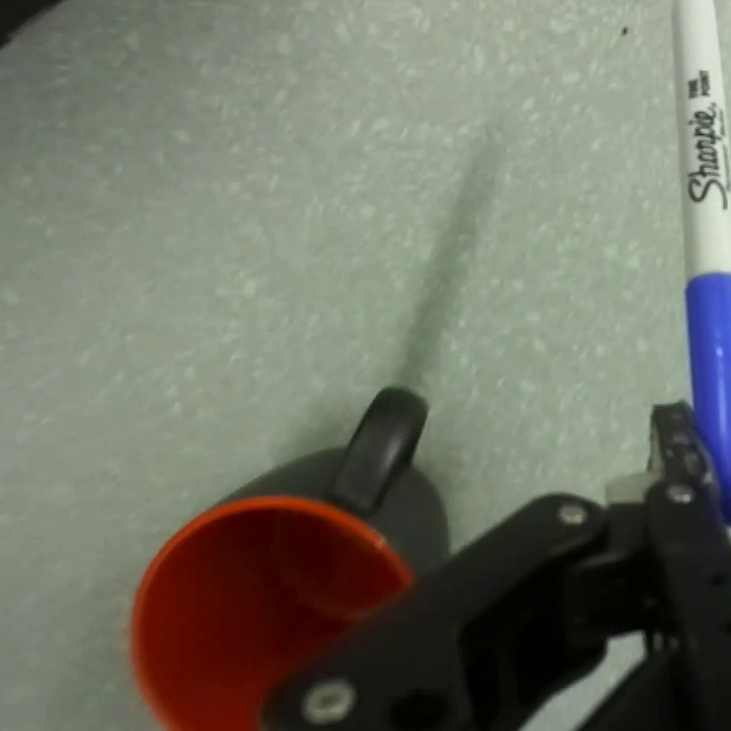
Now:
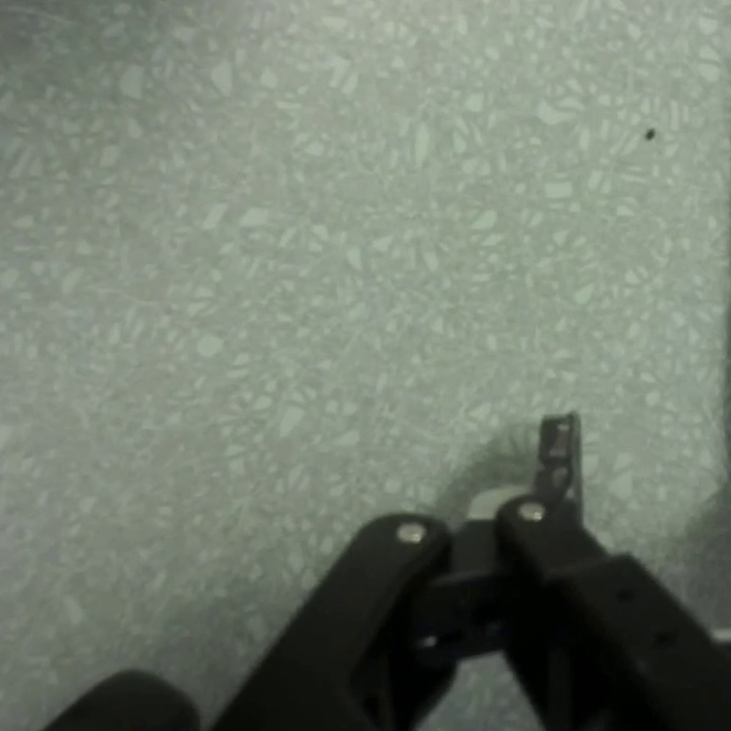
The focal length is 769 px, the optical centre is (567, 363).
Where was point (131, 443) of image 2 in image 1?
[331, 280]
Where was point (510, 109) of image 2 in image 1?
[531, 28]
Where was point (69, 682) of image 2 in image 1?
[324, 425]
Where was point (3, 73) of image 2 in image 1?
[197, 51]
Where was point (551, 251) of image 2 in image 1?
[571, 120]
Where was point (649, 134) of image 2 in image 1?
[624, 31]
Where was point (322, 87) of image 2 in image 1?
[407, 31]
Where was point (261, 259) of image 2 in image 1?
[389, 152]
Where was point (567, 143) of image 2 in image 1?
[572, 46]
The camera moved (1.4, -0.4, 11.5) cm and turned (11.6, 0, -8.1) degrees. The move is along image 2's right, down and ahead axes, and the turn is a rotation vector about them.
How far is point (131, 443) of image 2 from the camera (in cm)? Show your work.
Same point in image 1: (331, 280)
Lens distortion: small
With the camera's turn undone = (331, 280) rotated by (-11.6, 0, 8.1) degrees = (335, 403)
Disparity in x = 335 - 131 = 204 px
Pixels from centre = 335 - 567 = -232 px
Depth = (focal length · move right - pixels from centre · move ahead) / disparity = (769 · 1.4 - (-232) · 11.5) / 204 = (1076.6 - (-2668)) / 204 = 3744.6 / 204 = 18.4 cm
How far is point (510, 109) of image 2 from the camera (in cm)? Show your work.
Same point in image 1: (531, 28)
Lens distortion: small
With the camera's turn undone = (531, 28) rotated by (-11.6, 0, 8.1) degrees = (567, 198)
Disparity in y = 198 - 109 = 89 px
Pixels from centre = 198 - 363 = -165 px
Depth = (focal length · move down - pixels from centre · move ahead) / disparity = (769 · (-0.4) - (-165) · 11.5) / 89 = (-307.6 - (-1897.5)) / 89 = 1589.9 / 89 = 17.9 cm
